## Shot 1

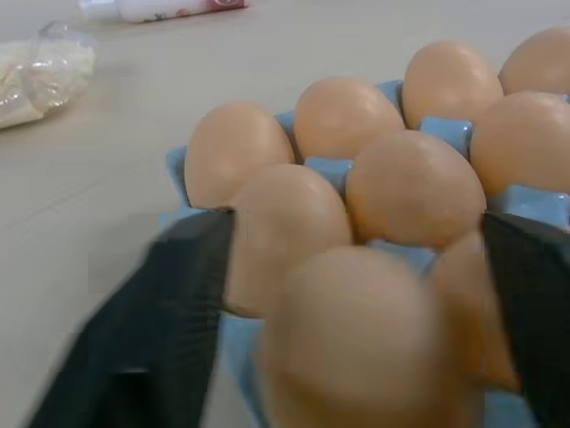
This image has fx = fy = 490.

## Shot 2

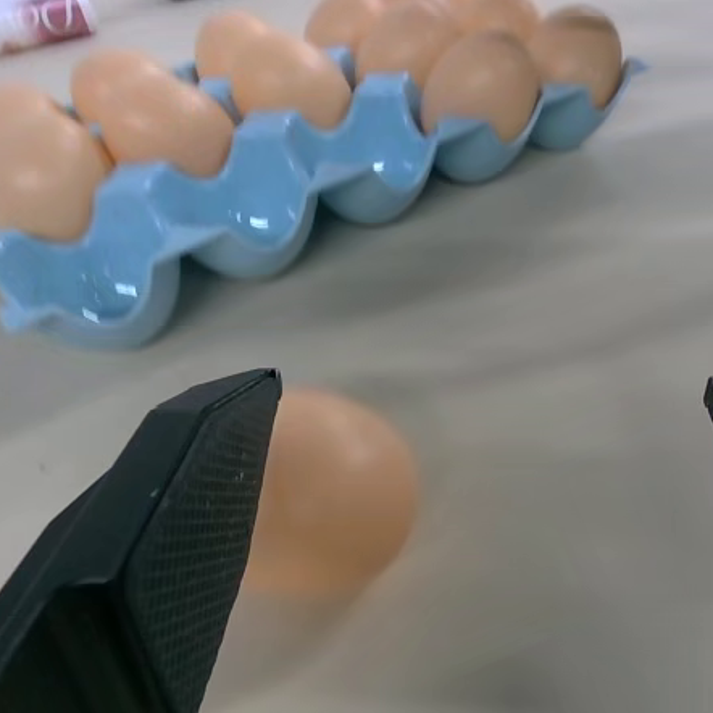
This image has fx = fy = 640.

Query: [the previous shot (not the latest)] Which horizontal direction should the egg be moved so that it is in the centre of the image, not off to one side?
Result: Left.
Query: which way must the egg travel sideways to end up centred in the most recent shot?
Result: Left.
